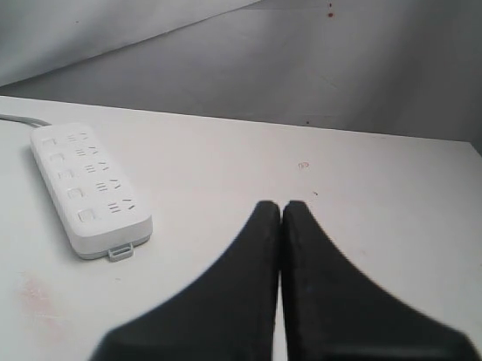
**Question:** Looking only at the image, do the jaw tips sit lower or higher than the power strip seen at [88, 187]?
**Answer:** Lower

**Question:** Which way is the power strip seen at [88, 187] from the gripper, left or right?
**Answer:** Left

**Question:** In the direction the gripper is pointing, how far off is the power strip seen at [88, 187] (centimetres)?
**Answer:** 30.1 cm

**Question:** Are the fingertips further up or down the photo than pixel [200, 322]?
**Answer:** Up

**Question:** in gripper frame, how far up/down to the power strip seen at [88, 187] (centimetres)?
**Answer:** Down by 13.4 cm

